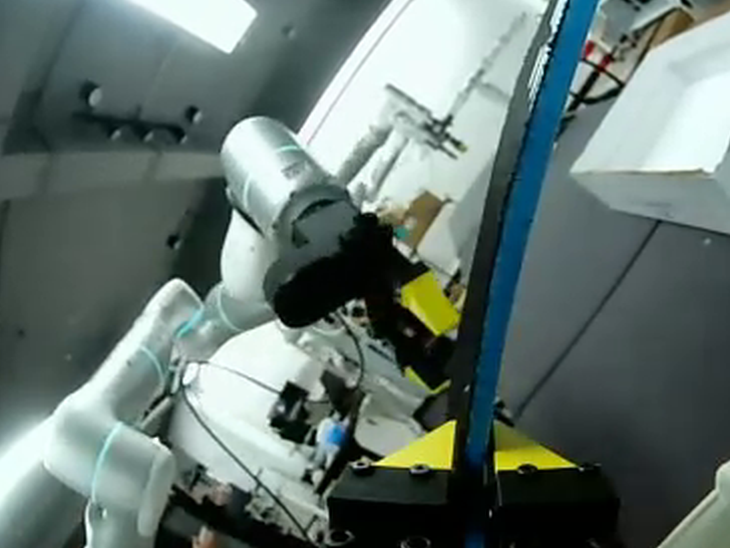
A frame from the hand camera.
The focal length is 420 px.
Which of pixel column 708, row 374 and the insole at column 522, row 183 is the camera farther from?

pixel column 708, row 374

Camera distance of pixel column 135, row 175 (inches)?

115.0 inches

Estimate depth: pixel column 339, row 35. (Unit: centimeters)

451.5 centimeters

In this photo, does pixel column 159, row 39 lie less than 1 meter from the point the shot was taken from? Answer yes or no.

no

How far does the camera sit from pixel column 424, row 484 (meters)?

0.078 meters

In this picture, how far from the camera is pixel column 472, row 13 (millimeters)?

4187 millimeters

